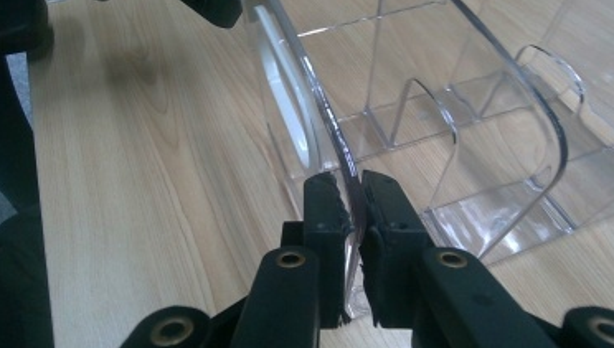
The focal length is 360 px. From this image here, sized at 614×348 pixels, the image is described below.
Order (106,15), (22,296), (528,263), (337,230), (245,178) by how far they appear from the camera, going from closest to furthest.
1. (337,230)
2. (528,263)
3. (245,178)
4. (22,296)
5. (106,15)

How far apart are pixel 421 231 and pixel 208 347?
4.6cm

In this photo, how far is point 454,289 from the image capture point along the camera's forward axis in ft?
0.199

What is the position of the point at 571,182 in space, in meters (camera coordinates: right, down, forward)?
(0.186, 0.006, 0.246)

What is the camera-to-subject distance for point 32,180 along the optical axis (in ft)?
1.431

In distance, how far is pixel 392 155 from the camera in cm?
25.6

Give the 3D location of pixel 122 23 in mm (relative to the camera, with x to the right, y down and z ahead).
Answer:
(-186, -152, 369)

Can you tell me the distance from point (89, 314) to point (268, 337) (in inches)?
8.08

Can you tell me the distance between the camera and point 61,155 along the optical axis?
277 millimetres

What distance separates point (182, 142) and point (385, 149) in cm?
15.4

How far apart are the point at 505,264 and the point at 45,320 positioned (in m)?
0.346

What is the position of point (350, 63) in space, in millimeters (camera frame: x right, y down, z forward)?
(38, -96, 313)

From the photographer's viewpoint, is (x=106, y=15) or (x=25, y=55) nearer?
(x=25, y=55)

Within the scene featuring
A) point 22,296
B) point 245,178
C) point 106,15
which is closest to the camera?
point 245,178

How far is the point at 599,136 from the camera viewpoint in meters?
0.267

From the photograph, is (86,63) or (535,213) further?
(86,63)

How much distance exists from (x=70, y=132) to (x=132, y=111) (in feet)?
0.163

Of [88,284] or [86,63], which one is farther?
[86,63]

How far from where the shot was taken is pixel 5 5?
0.322 metres

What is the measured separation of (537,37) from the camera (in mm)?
332

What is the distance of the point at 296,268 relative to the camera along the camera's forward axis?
0.068 m

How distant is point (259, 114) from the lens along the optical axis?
291mm
